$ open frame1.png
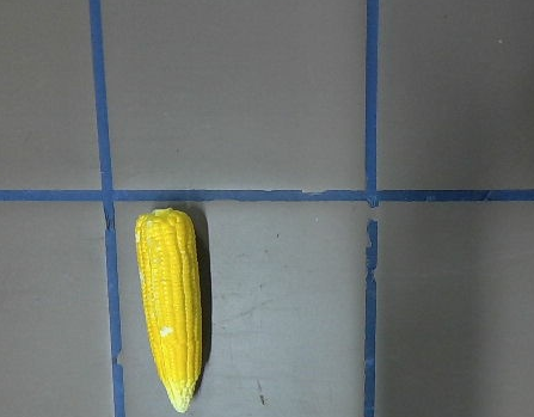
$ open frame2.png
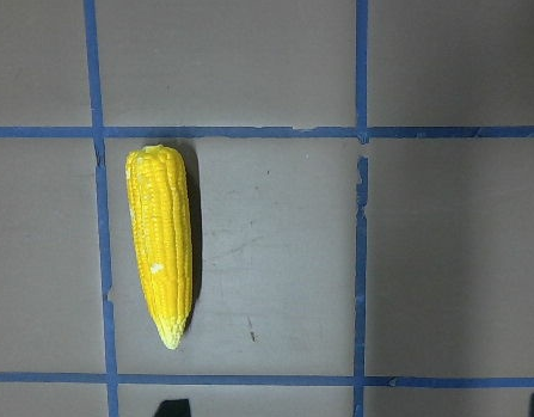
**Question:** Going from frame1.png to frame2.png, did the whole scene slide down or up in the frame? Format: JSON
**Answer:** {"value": "up"}

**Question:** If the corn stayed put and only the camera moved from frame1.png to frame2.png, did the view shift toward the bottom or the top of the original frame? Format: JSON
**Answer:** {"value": "the bottom"}

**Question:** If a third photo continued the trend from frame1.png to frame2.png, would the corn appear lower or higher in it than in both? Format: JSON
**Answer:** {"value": "higher"}

